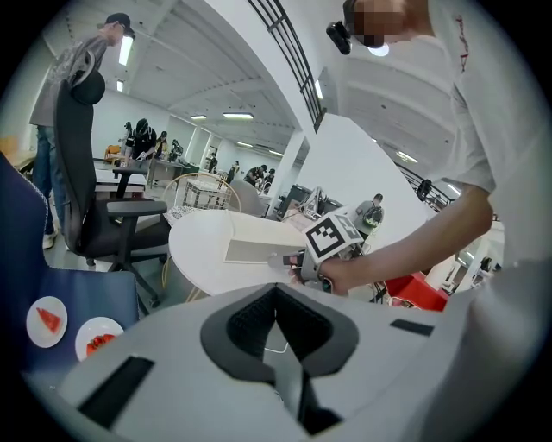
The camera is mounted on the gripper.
Tell which is farther away: point [333, 160] or point [296, 214].
Answer:
I'd go with point [333, 160].
Please report the distance between the lens and point [175, 233].
Answer:
0.3 m from the camera.
Give the depth of point [385, 161] relative to the camera.
Answer:
Its depth is about 2.8 m.
